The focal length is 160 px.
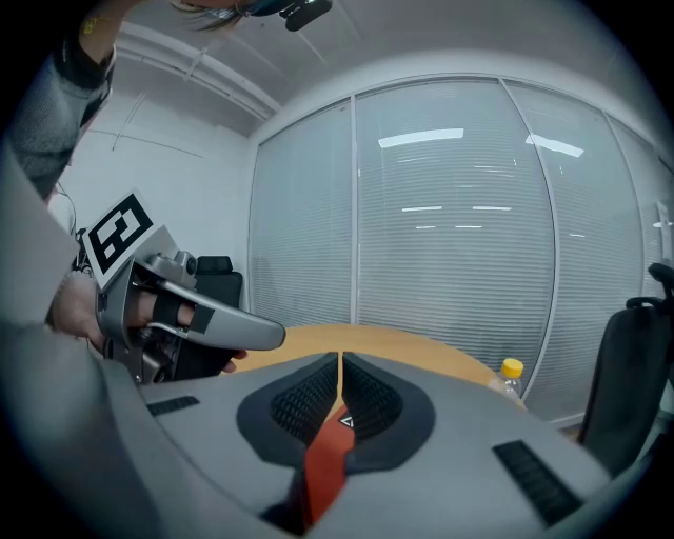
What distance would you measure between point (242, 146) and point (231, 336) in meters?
2.14

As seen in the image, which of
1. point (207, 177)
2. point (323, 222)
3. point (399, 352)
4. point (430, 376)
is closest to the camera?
point (430, 376)

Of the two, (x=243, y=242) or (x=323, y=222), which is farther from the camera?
(x=243, y=242)

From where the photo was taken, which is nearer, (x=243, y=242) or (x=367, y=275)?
(x=367, y=275)

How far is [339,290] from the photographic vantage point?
3.164ft

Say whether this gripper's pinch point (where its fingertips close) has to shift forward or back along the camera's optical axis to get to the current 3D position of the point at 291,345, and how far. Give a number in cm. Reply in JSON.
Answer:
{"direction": "forward", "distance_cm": 49.0}

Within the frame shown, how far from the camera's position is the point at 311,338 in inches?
26.46

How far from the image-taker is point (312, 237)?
1.03 metres

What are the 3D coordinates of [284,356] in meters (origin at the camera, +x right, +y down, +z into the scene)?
(-0.195, 0.302, 0.516)

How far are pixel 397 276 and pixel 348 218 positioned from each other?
1.442 feet

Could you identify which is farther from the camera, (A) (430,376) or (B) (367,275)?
(B) (367,275)

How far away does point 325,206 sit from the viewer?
976mm

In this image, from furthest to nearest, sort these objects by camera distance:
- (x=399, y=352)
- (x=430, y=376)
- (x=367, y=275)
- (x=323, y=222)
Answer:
(x=323, y=222)
(x=367, y=275)
(x=399, y=352)
(x=430, y=376)

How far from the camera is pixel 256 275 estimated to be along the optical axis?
132.0cm

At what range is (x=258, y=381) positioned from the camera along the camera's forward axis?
0.06m

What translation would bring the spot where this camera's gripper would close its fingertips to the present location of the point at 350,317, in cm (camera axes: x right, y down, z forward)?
(7.3, 22.0, 83.2)

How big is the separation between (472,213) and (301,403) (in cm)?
92.4

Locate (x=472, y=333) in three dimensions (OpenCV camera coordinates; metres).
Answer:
(0.664, 0.304, 0.627)

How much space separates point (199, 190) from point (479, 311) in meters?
2.21

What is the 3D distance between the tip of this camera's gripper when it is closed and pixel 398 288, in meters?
0.77

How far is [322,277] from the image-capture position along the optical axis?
1.01 m

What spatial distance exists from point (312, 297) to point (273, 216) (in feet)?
2.39

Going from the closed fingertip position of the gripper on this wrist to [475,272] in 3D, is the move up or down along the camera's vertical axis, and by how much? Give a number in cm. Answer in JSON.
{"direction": "up", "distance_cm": 5.4}

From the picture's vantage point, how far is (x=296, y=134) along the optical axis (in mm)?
1049

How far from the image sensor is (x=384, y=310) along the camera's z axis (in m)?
0.84

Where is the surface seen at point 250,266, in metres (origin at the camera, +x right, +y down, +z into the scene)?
(-0.822, -0.050, 1.355)

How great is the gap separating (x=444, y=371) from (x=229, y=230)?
187.5cm
